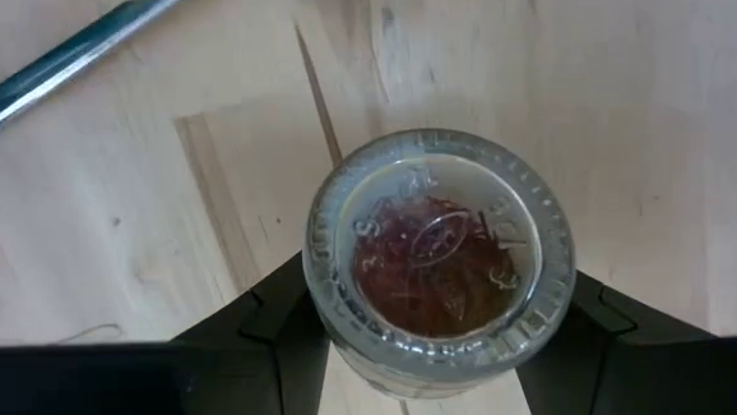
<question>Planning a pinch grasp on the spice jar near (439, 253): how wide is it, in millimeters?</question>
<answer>43 millimeters.</answer>
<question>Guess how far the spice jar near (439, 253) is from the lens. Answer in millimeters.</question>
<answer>70 millimeters.</answer>
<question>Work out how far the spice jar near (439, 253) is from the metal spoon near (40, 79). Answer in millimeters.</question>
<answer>126 millimeters.</answer>
